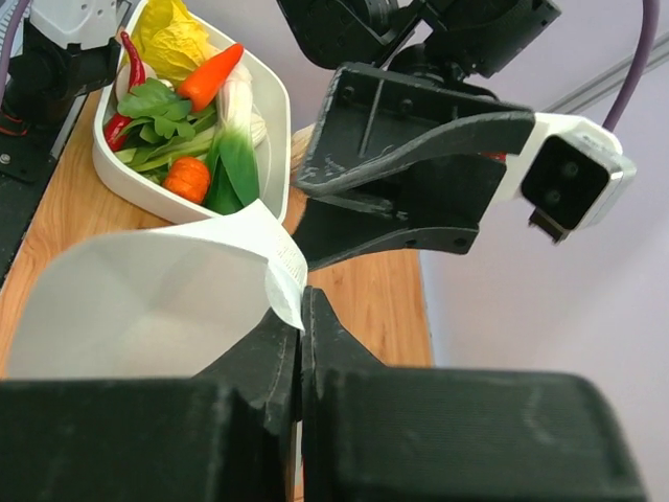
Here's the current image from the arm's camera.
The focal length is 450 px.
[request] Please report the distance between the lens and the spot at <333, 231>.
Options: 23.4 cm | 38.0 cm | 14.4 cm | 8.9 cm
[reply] 23.4 cm
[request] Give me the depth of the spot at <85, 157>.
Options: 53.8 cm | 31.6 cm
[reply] 53.8 cm
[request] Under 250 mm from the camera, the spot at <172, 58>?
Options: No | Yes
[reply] No
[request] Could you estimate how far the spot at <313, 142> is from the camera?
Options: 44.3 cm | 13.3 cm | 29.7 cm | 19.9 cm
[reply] 19.9 cm
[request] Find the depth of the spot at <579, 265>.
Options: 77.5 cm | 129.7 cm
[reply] 77.5 cm
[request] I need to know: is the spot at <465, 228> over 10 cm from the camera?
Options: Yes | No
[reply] Yes
